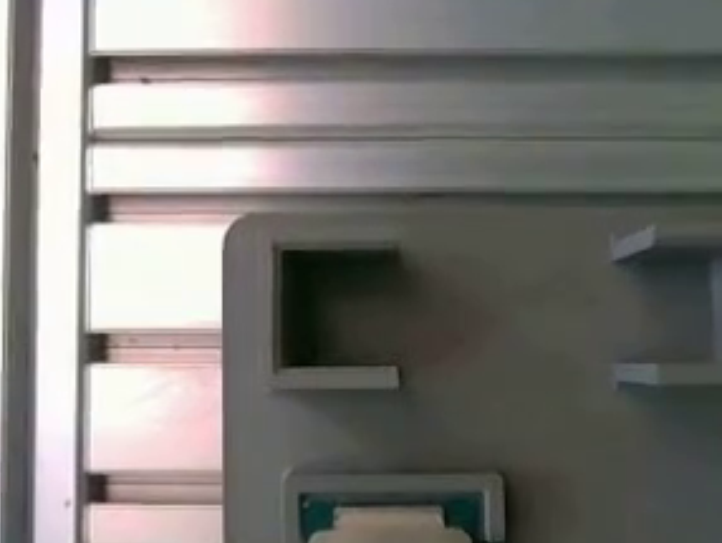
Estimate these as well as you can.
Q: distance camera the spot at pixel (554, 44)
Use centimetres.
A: 28.9 centimetres
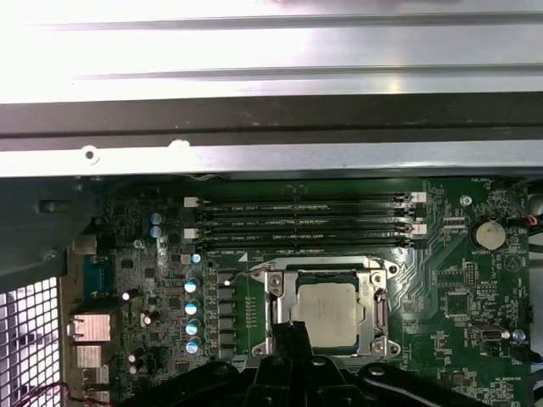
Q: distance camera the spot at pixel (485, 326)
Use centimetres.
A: 22.6 centimetres
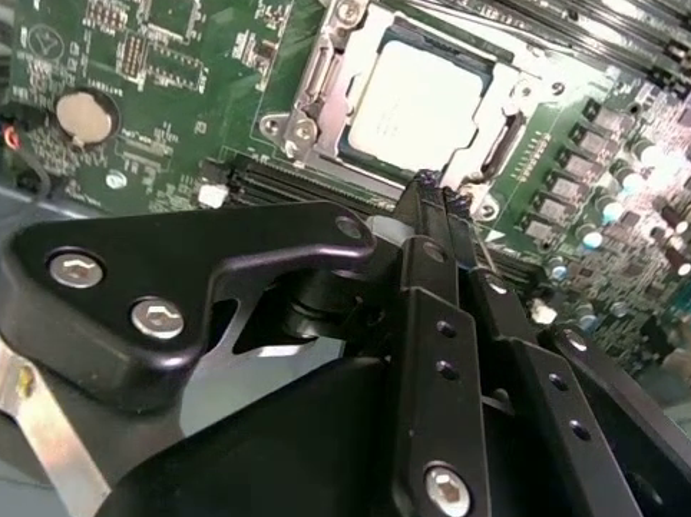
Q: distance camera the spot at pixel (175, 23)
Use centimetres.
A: 20.4 centimetres
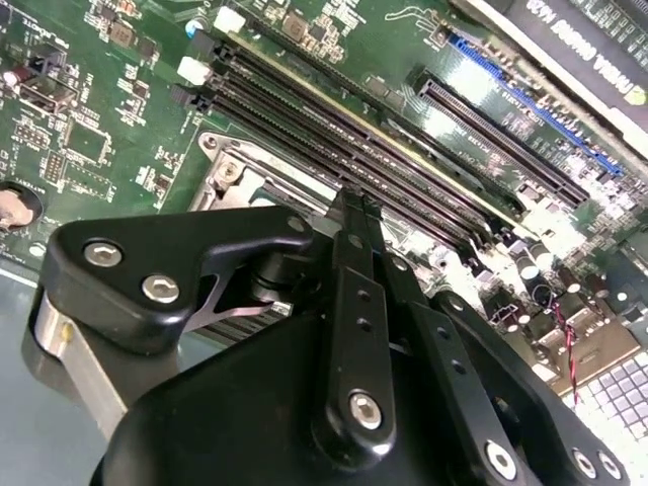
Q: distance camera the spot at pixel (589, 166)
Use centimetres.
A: 17.1 centimetres
